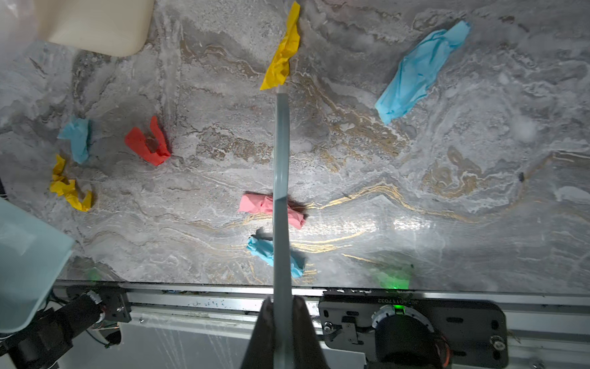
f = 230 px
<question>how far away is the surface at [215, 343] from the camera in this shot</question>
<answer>15.4 inches.</answer>
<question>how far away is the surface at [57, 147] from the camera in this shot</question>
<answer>16.5 inches.</answer>
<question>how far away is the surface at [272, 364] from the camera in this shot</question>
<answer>2.5 inches.</answer>
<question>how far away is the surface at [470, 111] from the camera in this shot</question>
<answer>8.9 inches.</answer>
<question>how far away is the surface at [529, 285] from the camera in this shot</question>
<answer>9.5 inches.</answer>
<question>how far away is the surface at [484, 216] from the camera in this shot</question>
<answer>9.5 inches.</answer>
